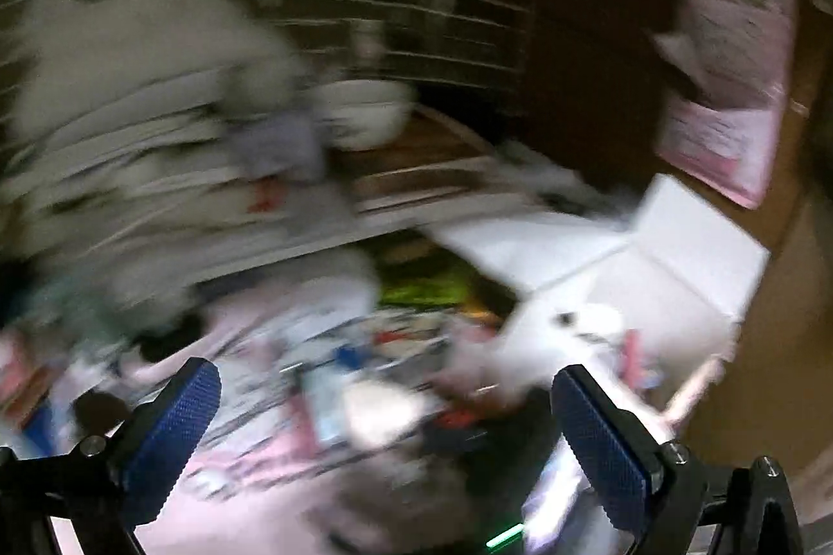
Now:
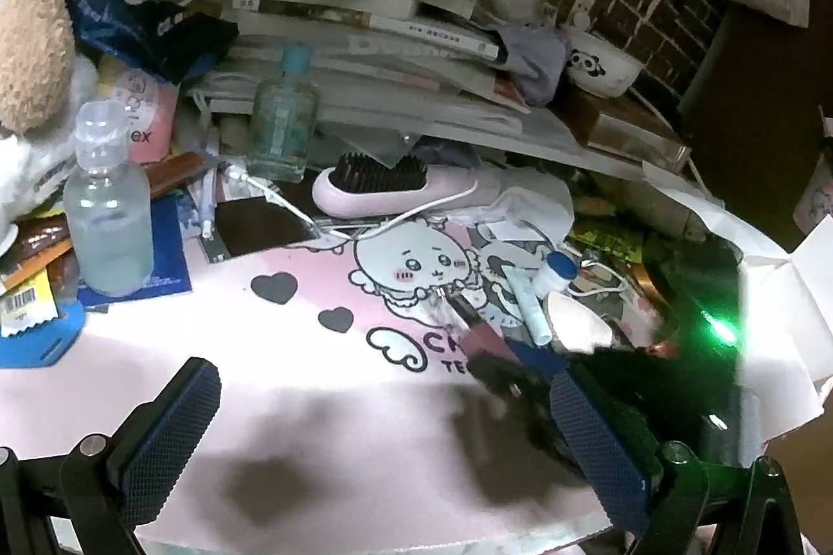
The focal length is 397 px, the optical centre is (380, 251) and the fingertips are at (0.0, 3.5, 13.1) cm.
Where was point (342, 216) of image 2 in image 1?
[156, 381]
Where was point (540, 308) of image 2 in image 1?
[338, 405]
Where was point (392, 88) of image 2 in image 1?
[160, 253]
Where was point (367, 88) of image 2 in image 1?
[140, 263]
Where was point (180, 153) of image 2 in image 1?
[33, 373]
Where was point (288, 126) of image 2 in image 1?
[95, 321]
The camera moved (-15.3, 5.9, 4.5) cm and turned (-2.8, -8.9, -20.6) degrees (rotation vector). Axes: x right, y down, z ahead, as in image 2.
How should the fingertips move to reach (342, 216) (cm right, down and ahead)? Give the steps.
In image 1: (156, 381)
Lens distortion: too large to triangulate
Estimated depth: about 29.4 cm
Right of the camera = (x - centre x) * depth / focal length = (342 - 380) * 29.4 / 397 = -2.8 cm
Down from the camera = (y - centre y) * depth / focal length = (216 - 251) * 29.4 / 397 = -2.6 cm
From the fingertips = (right, down, depth) - fingertips = (-2.8, -2.6, 29.4) - (0.0, 3.5, 13.1) = (-2.8, -6.1, 16.3) cm
Is that point where the fingertips would close? no
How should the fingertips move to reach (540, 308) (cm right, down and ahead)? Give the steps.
In image 1: (338, 405)
Lens distortion: too large to triangulate
Estimated depth: about 29.7 cm
Right of the camera: about 12.8 cm
Down from the camera: about 4.5 cm
From the fingertips = (right, down, depth) - fingertips = (12.8, 4.5, 29.7) - (0.0, 3.5, 13.1) = (12.8, 1.0, 16.6) cm
Is that point where the fingertips would close? no
